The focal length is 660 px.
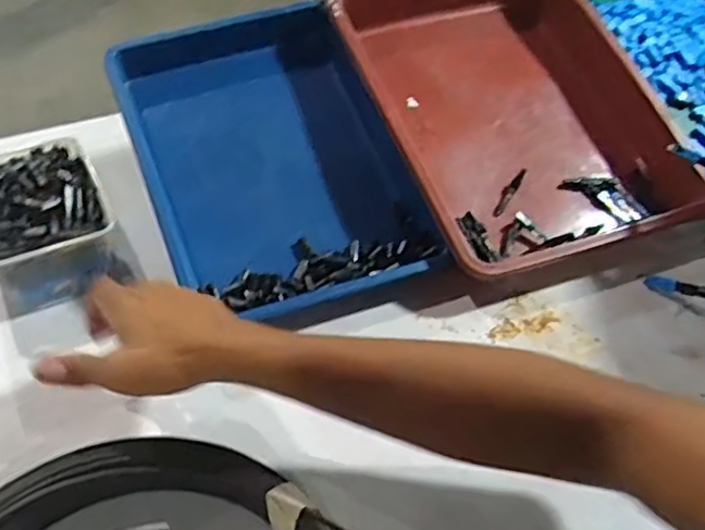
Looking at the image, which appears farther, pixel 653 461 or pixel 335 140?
pixel 335 140

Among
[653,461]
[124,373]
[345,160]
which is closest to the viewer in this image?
[653,461]

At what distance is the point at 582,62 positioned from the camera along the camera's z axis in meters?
0.733

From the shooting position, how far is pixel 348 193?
2.243 ft

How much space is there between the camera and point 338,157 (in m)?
0.684

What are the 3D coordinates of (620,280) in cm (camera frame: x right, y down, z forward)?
(23.2, 1.5, 61.0)

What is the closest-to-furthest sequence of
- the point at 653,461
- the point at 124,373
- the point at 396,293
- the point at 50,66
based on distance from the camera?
the point at 653,461
the point at 124,373
the point at 396,293
the point at 50,66

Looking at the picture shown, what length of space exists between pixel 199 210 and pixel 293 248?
0.097 m

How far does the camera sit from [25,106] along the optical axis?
2.351m

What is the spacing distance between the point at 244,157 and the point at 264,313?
186mm

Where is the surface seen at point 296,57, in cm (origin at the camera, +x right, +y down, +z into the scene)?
(-6.1, -21.5, 70.2)

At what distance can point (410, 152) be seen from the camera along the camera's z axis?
1.979 ft

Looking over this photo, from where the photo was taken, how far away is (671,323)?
573 millimetres

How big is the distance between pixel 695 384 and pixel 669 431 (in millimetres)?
212

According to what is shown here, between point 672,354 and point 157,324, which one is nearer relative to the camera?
point 157,324

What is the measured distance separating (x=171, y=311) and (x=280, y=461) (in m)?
0.136

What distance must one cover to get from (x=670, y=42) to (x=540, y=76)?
16.5cm

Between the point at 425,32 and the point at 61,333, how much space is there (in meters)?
0.482

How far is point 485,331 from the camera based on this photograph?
56.2 centimetres

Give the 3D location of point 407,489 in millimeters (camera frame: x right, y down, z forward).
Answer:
(36, 152, 447)

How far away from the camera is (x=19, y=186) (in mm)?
565

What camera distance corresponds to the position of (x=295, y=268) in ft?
1.925

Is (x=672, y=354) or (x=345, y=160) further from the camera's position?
(x=345, y=160)
